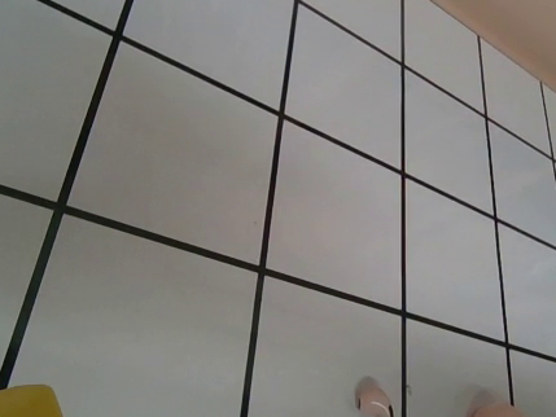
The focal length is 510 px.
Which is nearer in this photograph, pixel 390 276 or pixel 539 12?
pixel 390 276

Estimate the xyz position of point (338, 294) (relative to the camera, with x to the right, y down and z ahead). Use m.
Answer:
(0.034, 0.049, 0.286)

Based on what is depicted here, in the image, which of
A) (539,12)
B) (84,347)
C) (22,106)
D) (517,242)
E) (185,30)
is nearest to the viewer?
(84,347)

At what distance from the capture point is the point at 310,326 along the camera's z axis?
0.879 feet

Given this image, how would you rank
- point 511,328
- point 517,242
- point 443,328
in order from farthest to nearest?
point 517,242
point 511,328
point 443,328

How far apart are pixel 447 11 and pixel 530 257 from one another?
0.806ft

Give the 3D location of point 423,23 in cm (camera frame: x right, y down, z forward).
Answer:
(12.5, -15.9, 43.8)

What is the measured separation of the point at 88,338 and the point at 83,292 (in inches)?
0.76

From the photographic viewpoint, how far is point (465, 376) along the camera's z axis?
12.42 inches

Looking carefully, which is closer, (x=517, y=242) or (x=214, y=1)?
(x=214, y=1)

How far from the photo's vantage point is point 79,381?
7.97 inches

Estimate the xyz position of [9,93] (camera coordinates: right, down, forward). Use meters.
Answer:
(-0.116, -0.050, 0.230)

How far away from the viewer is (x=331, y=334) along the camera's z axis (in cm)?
27.3

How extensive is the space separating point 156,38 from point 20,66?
0.241ft

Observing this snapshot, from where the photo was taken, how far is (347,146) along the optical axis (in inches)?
13.12

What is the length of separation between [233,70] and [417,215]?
15.4cm

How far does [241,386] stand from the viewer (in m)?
0.236

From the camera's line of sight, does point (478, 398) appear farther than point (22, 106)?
Yes

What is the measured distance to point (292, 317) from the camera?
0.867ft

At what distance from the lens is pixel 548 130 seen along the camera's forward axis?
50.0 centimetres

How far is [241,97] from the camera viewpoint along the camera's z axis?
0.983ft

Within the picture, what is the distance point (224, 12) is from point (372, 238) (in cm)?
16.5

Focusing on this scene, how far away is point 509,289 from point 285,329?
0.205 metres
